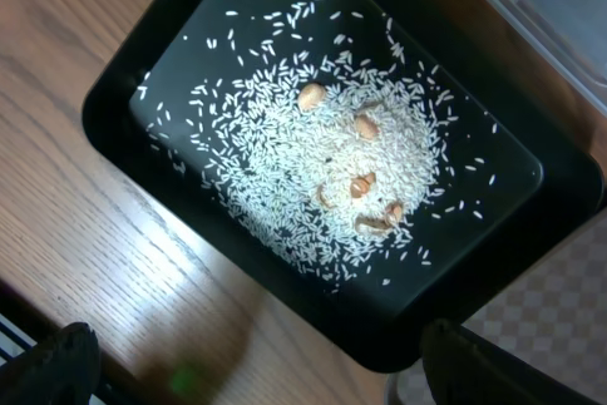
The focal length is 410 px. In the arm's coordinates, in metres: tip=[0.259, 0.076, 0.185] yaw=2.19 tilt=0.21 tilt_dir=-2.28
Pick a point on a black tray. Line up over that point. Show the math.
Black tray: at (542, 198)
Going straight down, the gripper lands at: (269, 179)
Gap right in the image: about 0.180 m
Gap up in the image: about -0.008 m
Image right, in the arm's axes = (cos(yaw), sin(yaw)) = (cos(2.19), sin(2.19)) = (-0.580, 0.814)
Image up, in the arm's axes = (-sin(yaw), cos(yaw)) = (-0.814, -0.580)
Move = gap right * image right + gap up * image up = 0.180 * (-0.580, 0.814) + (-0.008) * (-0.814, -0.580) = (-0.098, 0.151) m
New position = tip + move = (0.259, 0.076) + (-0.098, 0.151) = (0.161, 0.227) m
Distance to move = sqrt((-0.098)^2 + 0.151^2) = 0.180 m
Lined up before moving (within 0.02 m)? 0.180 >= 0.02, so no
